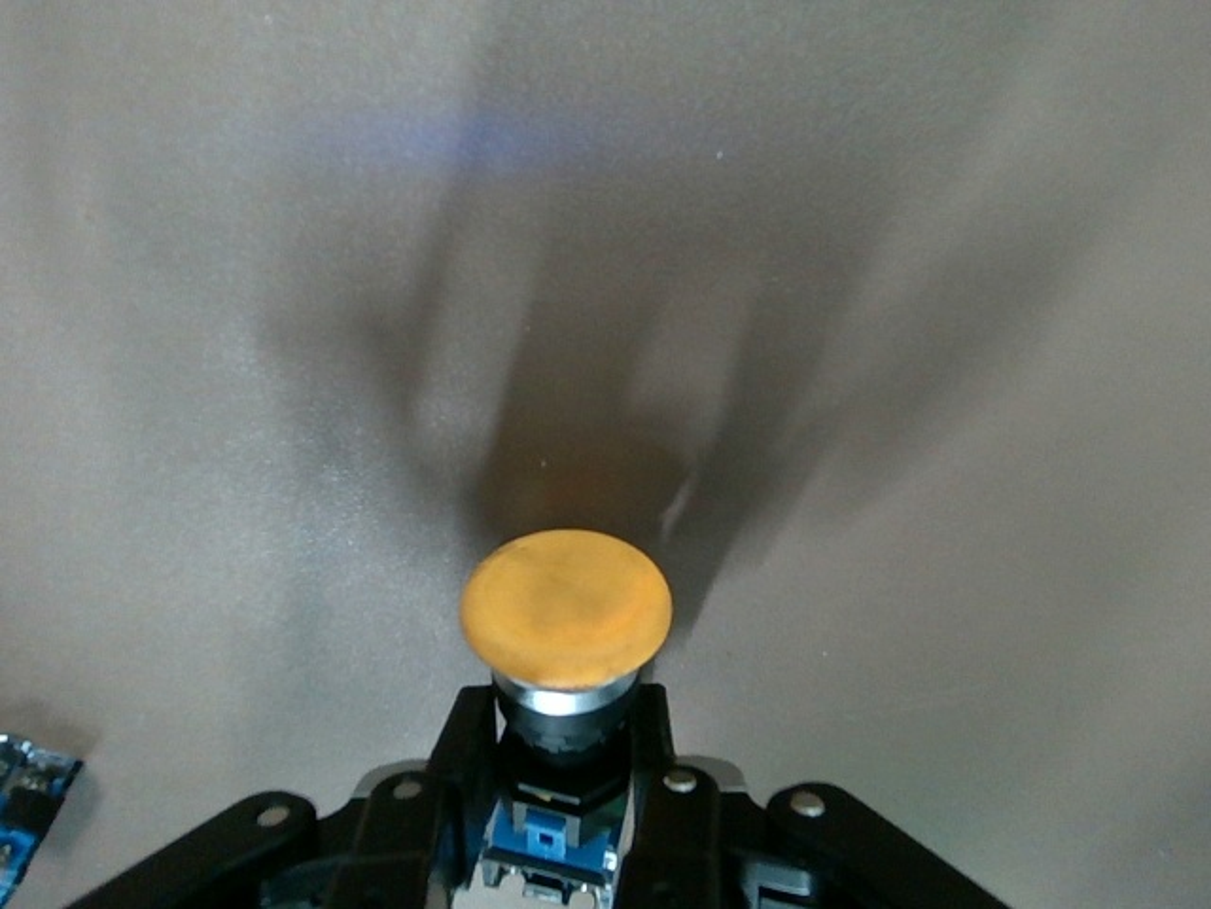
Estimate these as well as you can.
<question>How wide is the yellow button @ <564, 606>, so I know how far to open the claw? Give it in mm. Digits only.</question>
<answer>37</answer>
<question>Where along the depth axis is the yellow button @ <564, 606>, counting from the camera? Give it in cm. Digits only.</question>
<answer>13</answer>
